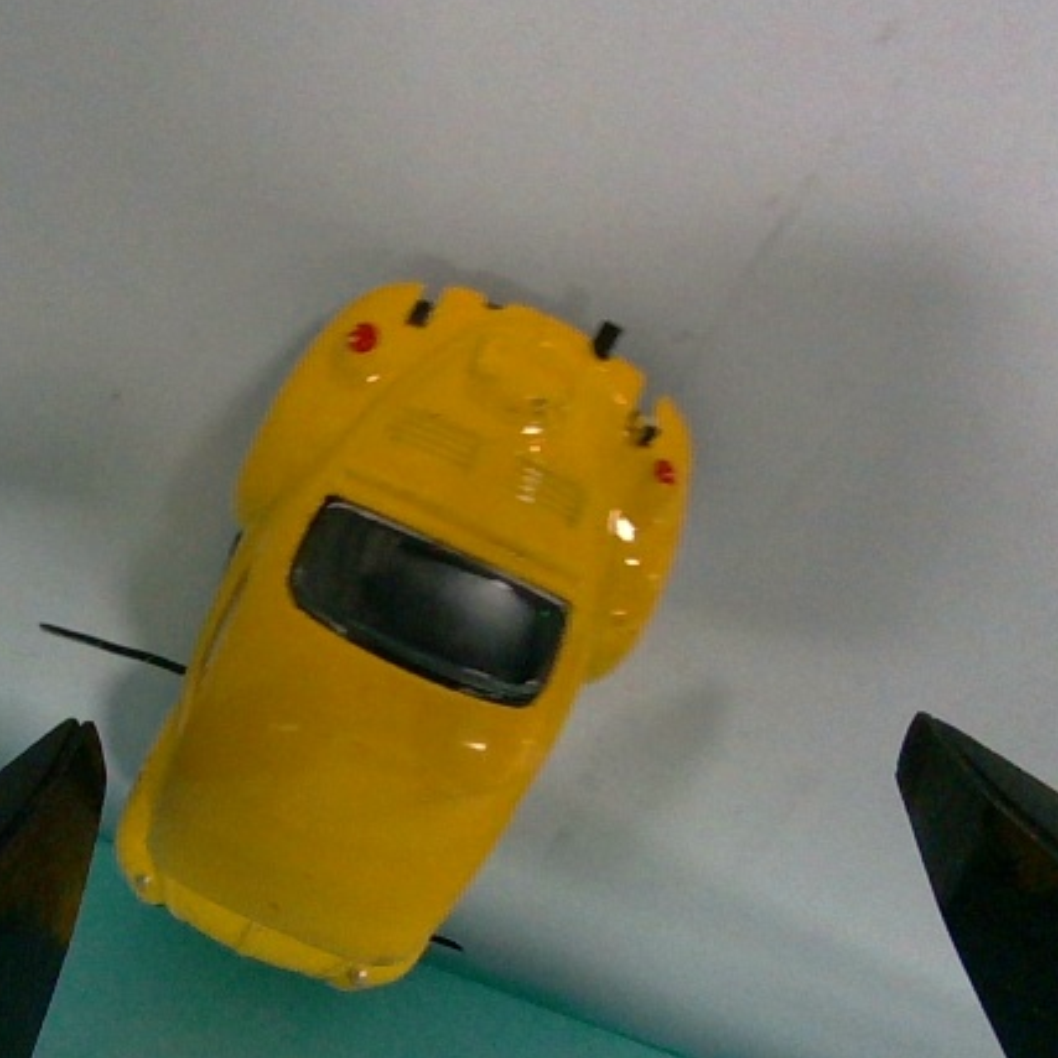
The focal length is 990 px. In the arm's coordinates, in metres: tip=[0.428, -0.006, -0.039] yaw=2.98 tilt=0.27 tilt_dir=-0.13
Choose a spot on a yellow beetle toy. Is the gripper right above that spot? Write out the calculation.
Yellow beetle toy: pixel (422, 657)
Where the gripper would land: (482, 727)
Error right in the image ≈ -0.005 m
Error up in the image ≈ 0.013 m
Image right, in the arm's axes = (cos(yaw), sin(yaw)) = (cos(2.98), sin(2.98)) = (-0.987, 0.161)
Image up, in the arm's axes = (-sin(yaw), cos(yaw)) = (-0.161, -0.987)
Move = error right × image right + error up × image up = -0.005 × (-0.987, 0.161) + 0.013 × (-0.161, -0.987) = (0.003, -0.014) m
Goal = tip + move = (0.428, -0.006) + (0.003, -0.014) = (0.431, -0.020) m
Length of the move = √(0.003² + (-0.014)²) = 0.014 m
Lined up (within 0.02 m)? 0.014 < 0.02, so yes
